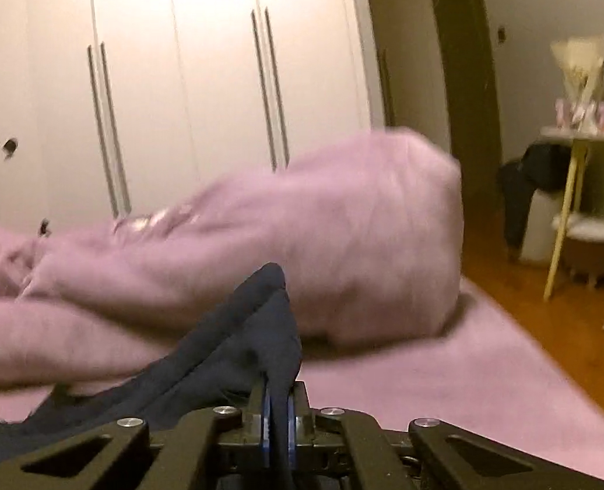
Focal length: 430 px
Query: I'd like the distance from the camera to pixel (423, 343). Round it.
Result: 20in
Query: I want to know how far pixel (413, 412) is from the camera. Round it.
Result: 16in
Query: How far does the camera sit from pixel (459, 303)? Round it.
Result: 24in
